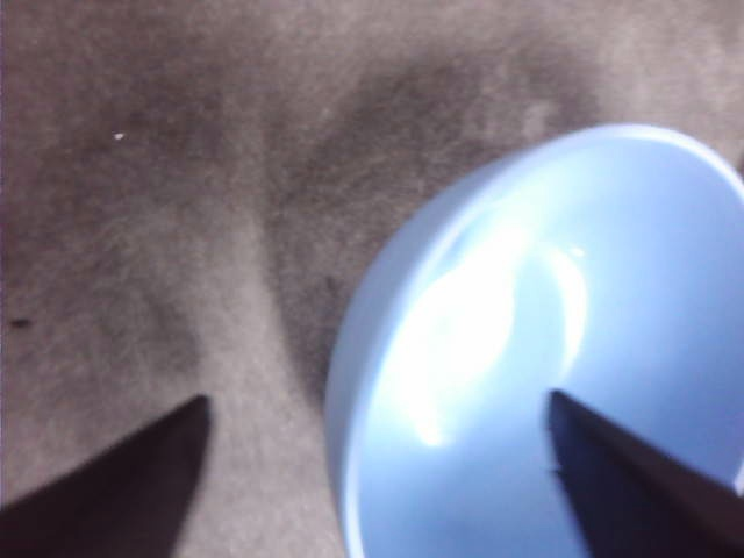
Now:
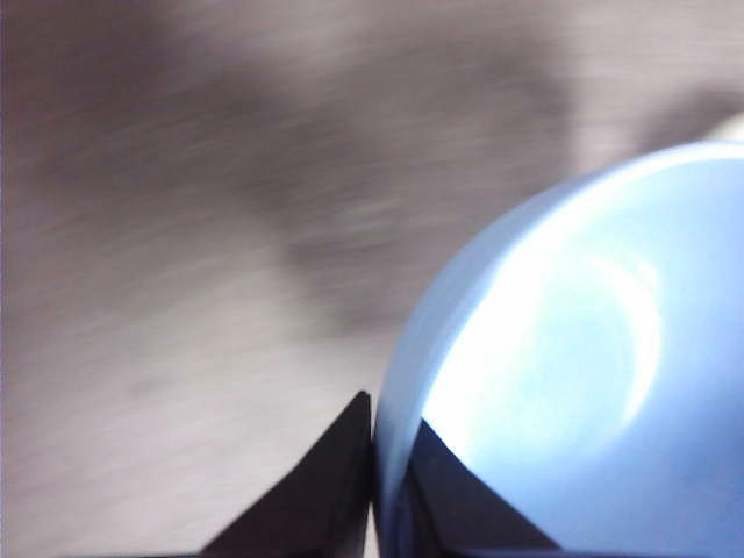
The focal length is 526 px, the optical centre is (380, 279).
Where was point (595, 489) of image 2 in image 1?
out of view
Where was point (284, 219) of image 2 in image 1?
[477, 117]
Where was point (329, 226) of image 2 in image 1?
[519, 129]
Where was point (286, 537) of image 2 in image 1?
on the gripper
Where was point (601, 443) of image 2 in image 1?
out of view
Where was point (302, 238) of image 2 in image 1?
[492, 141]
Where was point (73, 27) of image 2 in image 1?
out of view
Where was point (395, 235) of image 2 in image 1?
hidden
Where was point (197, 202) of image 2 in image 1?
[397, 89]
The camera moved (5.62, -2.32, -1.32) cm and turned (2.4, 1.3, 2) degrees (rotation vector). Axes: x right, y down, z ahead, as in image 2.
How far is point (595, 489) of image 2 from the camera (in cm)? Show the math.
Match in image 1: out of view, so can't triangulate
Depth ≈ 16.7 cm
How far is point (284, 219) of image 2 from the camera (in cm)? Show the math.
Match in image 1: (477, 117)
Lens distortion: small
Corrected for the turn = (477, 117) rotated by (-2.4, -1.3, -2) degrees = (458, 138)
Parallax in x = 458 - 284 = 174 px
Pixels from centre = 458 - 380 = 78 px
Depth = (focal length · move right - pixels from centre · move ahead) / parallax = (526 · 5.62 - 78 · (-1.32)) / 174 = (2956.12 - (-102.96)) / 174 = 3059.08 / 174 = 17.6 cm
